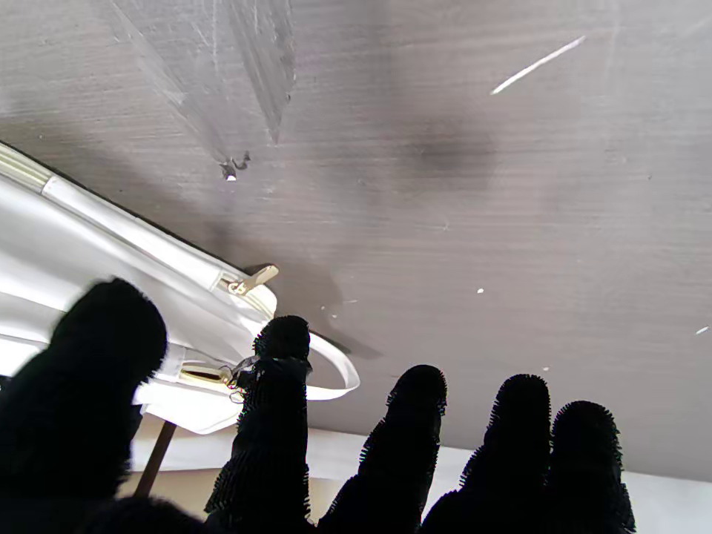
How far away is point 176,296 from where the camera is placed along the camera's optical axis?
0.909 ft

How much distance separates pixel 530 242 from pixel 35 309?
277 mm

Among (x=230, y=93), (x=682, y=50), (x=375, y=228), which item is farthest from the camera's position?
(x=375, y=228)

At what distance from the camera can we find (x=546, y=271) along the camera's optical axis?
238 mm

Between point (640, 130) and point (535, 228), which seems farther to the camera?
point (535, 228)

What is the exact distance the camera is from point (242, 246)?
274 millimetres

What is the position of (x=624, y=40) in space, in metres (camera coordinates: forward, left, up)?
(0.137, -0.090, 0.075)

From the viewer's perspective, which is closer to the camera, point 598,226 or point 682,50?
point 682,50

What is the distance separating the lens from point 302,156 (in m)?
0.202

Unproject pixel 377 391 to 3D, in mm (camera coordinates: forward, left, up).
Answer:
(453, -25, -141)

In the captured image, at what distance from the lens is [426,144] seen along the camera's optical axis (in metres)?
0.184

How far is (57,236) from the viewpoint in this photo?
242 mm

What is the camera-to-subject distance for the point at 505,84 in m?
0.156

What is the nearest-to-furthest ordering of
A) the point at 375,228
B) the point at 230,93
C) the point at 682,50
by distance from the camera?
the point at 682,50
the point at 230,93
the point at 375,228

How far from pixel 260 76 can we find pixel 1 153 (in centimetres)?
17.7

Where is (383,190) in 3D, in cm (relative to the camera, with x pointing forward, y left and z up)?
(21.1, -1.4, 3.9)

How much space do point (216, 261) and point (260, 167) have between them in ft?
0.323

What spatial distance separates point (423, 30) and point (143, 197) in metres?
0.191

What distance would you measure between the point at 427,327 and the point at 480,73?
20.2cm

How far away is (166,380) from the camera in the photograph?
0.260m

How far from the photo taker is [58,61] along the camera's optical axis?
0.184 metres

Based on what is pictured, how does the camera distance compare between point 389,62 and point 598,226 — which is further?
point 598,226

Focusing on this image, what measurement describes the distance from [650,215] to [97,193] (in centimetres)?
31.0
